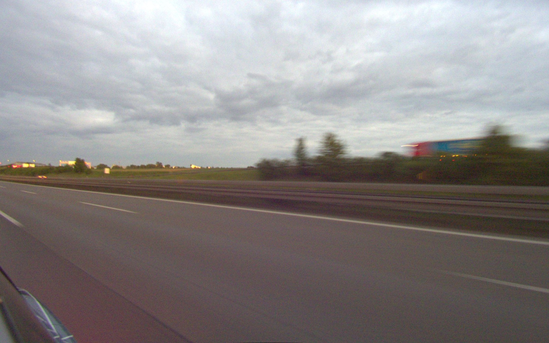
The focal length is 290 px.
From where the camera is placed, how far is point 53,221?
9428 mm

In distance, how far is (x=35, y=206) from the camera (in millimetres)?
14254

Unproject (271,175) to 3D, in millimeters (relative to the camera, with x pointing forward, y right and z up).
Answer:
(50784, 281, -855)

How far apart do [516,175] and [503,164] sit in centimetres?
135

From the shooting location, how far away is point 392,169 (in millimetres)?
39185

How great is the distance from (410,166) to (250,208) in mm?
28213

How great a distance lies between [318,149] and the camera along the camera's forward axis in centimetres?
4264

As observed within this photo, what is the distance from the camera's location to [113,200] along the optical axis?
17.5m

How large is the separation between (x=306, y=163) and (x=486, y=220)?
38125mm

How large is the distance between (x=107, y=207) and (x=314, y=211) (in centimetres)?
978

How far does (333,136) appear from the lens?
42.8 m

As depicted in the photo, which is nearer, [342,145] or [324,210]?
[324,210]

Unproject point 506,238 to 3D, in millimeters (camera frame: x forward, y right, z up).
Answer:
(6593, 5467, -1530)

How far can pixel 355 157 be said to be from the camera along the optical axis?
42230 millimetres

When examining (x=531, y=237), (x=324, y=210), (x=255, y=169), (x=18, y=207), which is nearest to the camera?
(x=531, y=237)

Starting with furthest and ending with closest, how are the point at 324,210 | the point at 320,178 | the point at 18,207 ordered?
1. the point at 320,178
2. the point at 18,207
3. the point at 324,210

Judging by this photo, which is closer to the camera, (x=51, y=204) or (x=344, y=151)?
(x=51, y=204)

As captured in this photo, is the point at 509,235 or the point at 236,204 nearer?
the point at 509,235

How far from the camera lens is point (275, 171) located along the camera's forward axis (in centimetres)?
5172

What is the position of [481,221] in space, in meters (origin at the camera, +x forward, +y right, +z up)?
(8.90, 6.59, -1.55)

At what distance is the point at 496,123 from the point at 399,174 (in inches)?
504

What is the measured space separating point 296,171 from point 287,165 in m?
1.96

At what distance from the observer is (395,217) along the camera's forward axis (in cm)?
985
